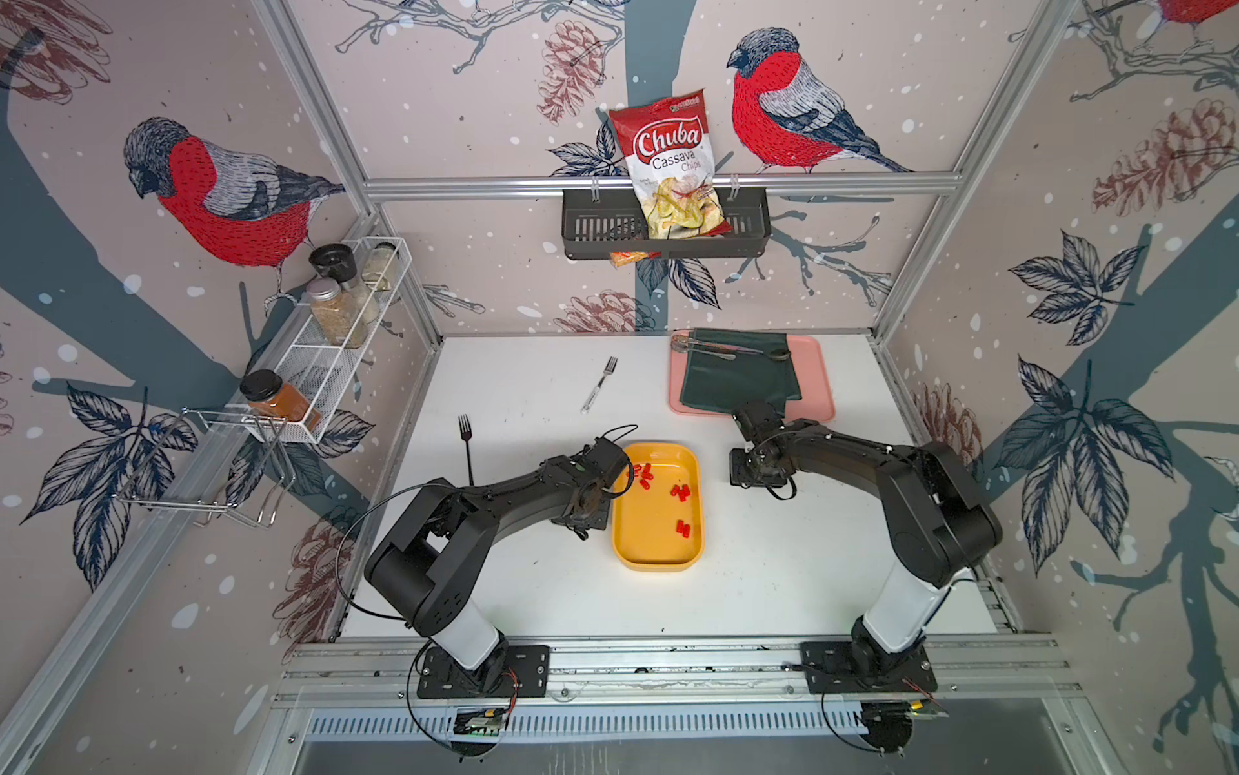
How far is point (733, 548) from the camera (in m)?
0.883
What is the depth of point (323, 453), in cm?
86.0
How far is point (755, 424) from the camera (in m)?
0.786
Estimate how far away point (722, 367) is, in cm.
116.1
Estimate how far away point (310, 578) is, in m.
0.813
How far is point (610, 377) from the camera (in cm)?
114.5
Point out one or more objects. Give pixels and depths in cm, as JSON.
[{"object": "white wire spice rack", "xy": [333, 334], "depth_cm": 75.0}, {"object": "yellow plastic storage box", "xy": [659, 524], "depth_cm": 89.7}, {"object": "silver fork", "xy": [614, 362], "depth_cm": 116.2}, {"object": "dark green cloth napkin", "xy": [712, 382], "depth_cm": 112.8}]
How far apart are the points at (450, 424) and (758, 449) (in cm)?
68.3
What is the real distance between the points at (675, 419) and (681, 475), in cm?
15.0
